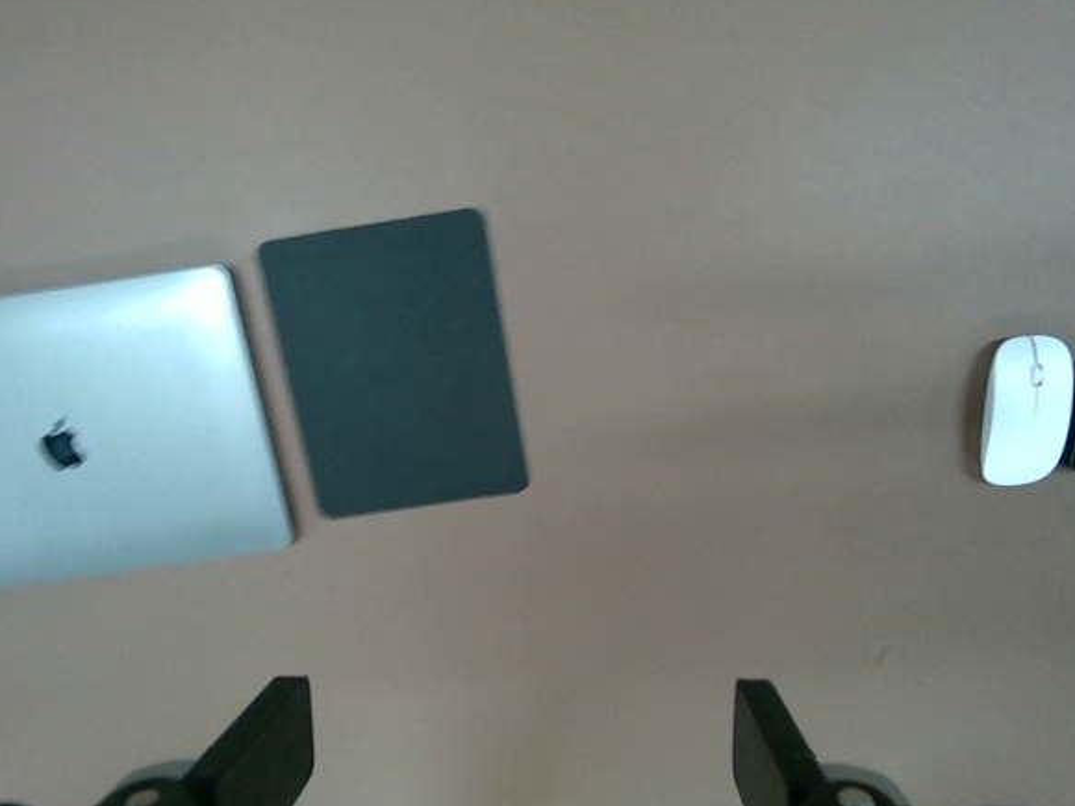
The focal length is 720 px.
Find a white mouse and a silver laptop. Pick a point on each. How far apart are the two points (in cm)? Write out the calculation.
White mouse: at (1029, 386), depth ≈ 51.0 cm
Silver laptop: at (123, 451), depth ≈ 52.7 cm
Offset in the image plane ≈ 66.1 cm
Depth offset = 52.7 − 51.0 = 1.7 cm
Straight-line distance = √(offset in the image plane² + depth offset²) = √(66.1² + 1.7²) = 66.1 cm
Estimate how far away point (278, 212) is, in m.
0.494
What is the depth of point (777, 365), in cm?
52.8
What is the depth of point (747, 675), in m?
0.591
